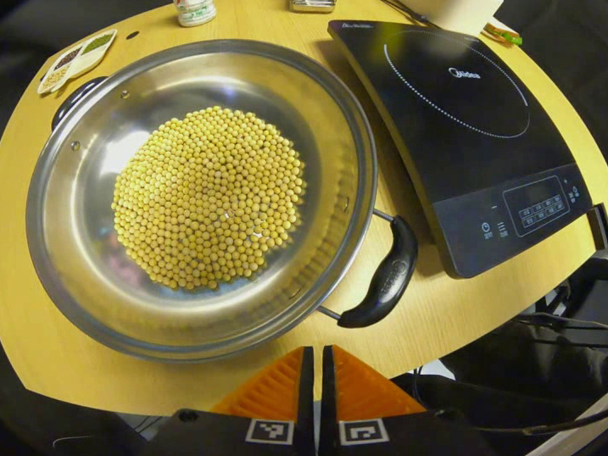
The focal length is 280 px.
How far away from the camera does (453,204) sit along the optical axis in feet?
0.643

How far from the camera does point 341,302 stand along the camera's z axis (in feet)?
0.741

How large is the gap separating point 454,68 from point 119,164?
1.269 feet

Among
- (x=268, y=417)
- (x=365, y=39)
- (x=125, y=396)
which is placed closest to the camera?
(x=268, y=417)

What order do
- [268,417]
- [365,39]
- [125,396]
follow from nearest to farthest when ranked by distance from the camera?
[268,417]
[125,396]
[365,39]

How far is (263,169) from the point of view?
0.760ft

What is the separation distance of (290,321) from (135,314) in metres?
0.126

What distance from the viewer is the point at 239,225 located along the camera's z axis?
0.220m

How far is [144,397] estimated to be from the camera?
0.187m

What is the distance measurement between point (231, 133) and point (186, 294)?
0.548 ft

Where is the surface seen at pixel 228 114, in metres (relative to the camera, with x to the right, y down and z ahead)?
(-0.074, -0.124, 0.236)

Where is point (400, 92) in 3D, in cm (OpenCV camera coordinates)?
(9.1, -14.6, 21.7)

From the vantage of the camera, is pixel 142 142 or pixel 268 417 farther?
pixel 142 142

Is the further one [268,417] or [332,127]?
[332,127]

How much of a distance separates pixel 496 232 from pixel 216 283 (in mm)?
242

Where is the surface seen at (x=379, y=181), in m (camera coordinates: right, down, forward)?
(0.072, -0.050, 0.250)

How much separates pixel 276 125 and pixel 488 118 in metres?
0.224

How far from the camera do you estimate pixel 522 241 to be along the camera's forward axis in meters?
0.193

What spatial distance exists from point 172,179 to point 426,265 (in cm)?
25.2

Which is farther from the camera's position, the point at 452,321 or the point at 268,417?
the point at 452,321

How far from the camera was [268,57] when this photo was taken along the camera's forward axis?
18.6cm

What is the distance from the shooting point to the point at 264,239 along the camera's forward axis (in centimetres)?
21.9

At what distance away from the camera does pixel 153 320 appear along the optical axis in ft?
0.571
